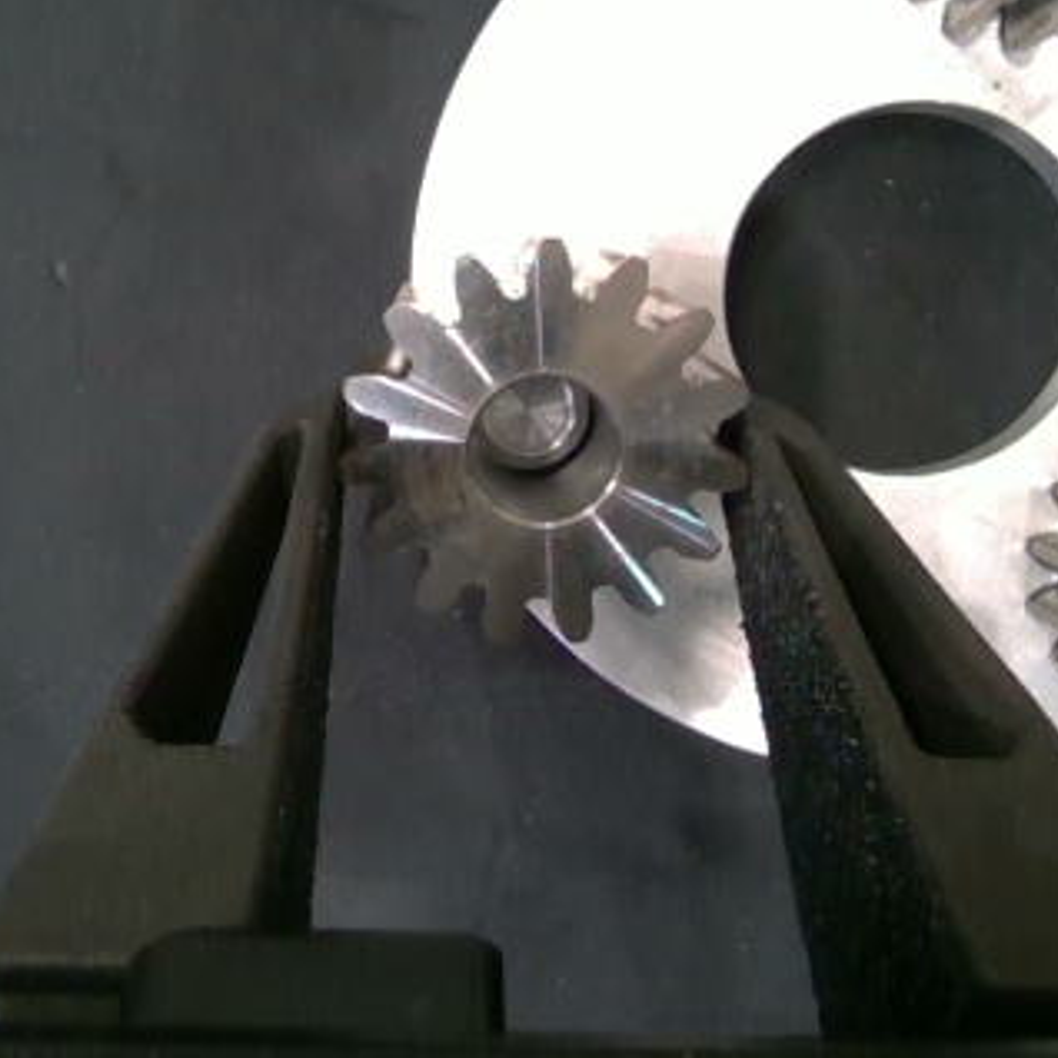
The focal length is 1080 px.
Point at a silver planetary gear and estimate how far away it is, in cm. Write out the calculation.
Position in the image: (547, 457)
Edge pixels: (373, 507), (721, 372)
Size in pixels = √((721 − 373)² + (507 − 372)²) = 373 px
Actual size ≈ 3.8 cm
Depth = focal length × actual size / size in pixels = 1080 × 3.8 / 373 = 11.0 cm
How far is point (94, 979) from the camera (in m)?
0.064
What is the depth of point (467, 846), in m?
0.170
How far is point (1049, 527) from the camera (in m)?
0.150
